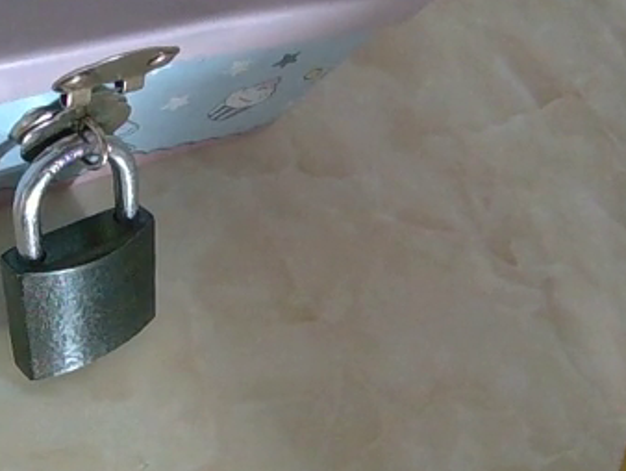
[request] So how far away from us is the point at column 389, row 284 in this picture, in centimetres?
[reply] 21.7 cm
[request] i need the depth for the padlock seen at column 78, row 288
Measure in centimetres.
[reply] 13.9 cm
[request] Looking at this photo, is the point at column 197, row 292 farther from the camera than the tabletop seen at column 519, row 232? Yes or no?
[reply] no
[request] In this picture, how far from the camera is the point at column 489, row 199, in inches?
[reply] 10.0 in
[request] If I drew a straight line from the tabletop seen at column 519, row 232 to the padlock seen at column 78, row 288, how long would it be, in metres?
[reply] 0.167 m
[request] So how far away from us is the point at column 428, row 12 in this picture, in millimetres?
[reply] 272 mm
